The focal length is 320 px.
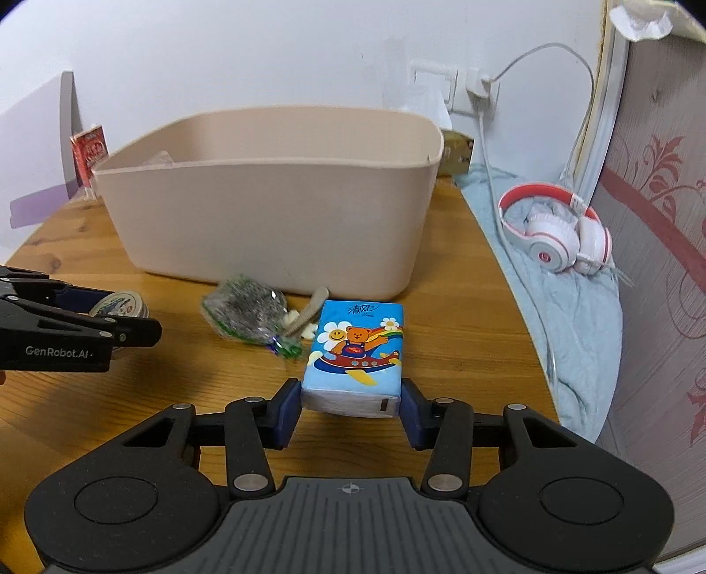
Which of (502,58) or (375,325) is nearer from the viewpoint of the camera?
(375,325)

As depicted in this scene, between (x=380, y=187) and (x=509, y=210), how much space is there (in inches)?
17.08

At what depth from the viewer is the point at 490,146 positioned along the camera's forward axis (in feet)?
1.889

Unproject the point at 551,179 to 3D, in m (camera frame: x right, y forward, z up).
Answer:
(0.457, 0.600, 0.295)

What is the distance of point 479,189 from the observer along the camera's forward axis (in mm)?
525

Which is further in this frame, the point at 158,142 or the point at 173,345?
the point at 158,142

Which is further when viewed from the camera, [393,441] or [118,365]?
[118,365]

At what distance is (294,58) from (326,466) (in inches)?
25.46

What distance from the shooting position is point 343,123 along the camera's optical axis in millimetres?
334

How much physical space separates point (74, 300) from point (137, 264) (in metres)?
0.093

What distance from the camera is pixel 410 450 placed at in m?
0.182

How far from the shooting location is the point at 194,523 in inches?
1.67

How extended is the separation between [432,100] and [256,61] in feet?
1.122

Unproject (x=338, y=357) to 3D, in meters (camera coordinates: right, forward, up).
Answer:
(-0.005, 0.147, -0.021)

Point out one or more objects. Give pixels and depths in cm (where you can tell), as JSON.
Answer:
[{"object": "blue tissue pack", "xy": [358, 353], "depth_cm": 14.8}, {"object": "tin", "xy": [124, 305], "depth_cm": 19.9}, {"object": "plugged cable", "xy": [479, 88]}, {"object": "light blue cloth", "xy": [574, 318], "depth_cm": 40.8}]

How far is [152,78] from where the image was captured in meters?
0.484

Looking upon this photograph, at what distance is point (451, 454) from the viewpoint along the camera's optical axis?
0.221 ft

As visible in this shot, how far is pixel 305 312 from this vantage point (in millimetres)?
240
